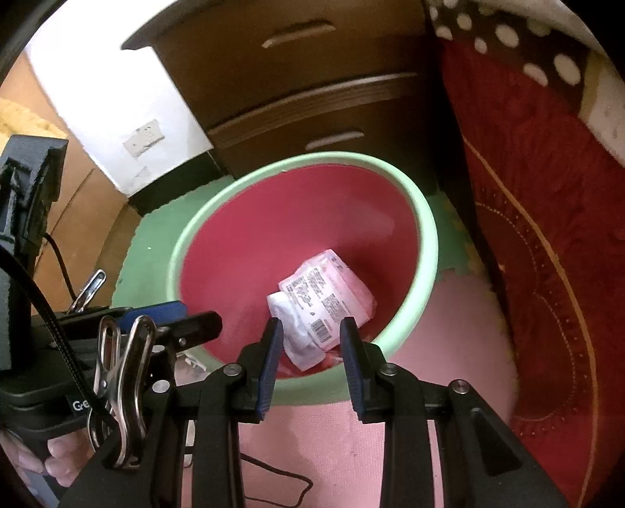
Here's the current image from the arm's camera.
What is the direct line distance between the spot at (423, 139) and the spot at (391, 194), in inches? 10.4
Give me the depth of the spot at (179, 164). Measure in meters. 0.736
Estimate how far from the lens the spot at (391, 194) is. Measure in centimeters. 21.1
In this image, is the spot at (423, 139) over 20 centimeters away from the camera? yes
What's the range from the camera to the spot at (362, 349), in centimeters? 10.1
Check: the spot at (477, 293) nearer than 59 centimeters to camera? yes
